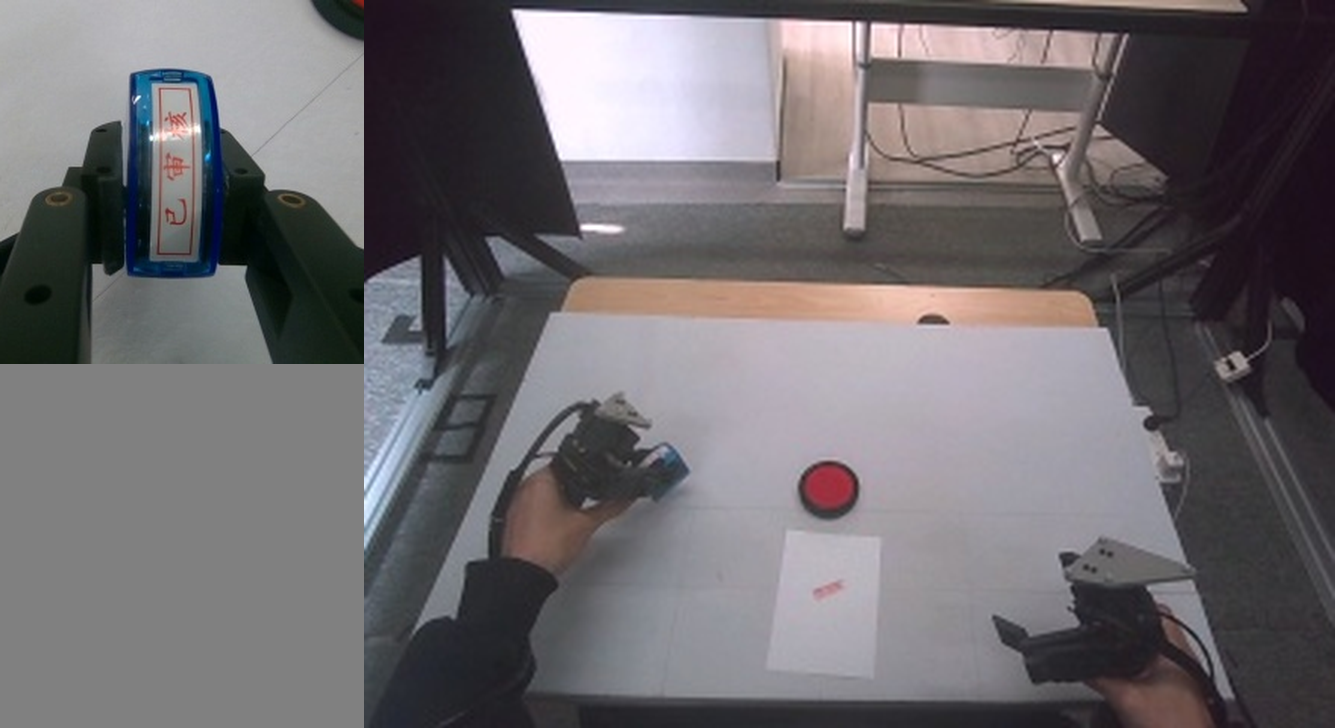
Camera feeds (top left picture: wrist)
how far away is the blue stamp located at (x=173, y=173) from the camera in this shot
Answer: 8.4 cm
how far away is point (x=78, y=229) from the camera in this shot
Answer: 6.6 cm
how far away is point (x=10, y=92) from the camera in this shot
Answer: 15.1 cm
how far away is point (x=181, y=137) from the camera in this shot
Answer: 8.5 cm
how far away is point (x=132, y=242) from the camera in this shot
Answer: 8.6 cm
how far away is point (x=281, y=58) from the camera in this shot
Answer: 18.2 cm
